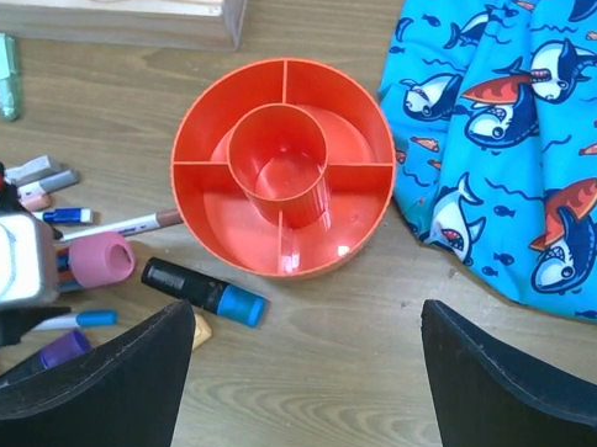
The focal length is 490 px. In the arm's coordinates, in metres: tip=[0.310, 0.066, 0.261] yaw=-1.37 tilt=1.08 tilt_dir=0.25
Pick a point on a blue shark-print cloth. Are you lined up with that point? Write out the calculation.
Blue shark-print cloth: pixel (544, 111)
Where the gripper would land if lowered straight down: (347, 336)
Offset right in the image ≈ 0.152 m
Offset up in the image ≈ 0.159 m
Image right, in the arm's axes = (cos(yaw), sin(yaw)) = (cos(-1.37), sin(-1.37)) = (0.199, -0.980)
Image up, in the arm's axes = (-sin(yaw), cos(yaw)) = (0.980, 0.199)
Move = offset right × image right + offset up × image up = 0.152 × (0.199, -0.980) + 0.159 × (0.980, 0.199) = (0.186, -0.117) m
Goal = tip + move = (0.310, 0.066) + (0.186, -0.117) = (0.496, -0.051) m
Distance to move = √(0.186² + (-0.117)²) = 0.220 m
Lined up (within 0.02 m)? 0.220 ≥ 0.02, so no
